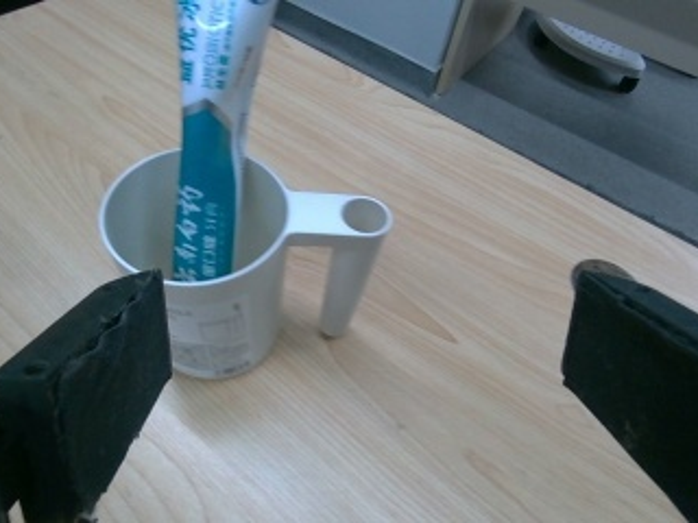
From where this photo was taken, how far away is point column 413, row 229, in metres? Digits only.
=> 0.331
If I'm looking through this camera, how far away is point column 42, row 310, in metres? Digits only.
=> 0.258
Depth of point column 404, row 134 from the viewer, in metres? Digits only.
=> 0.393
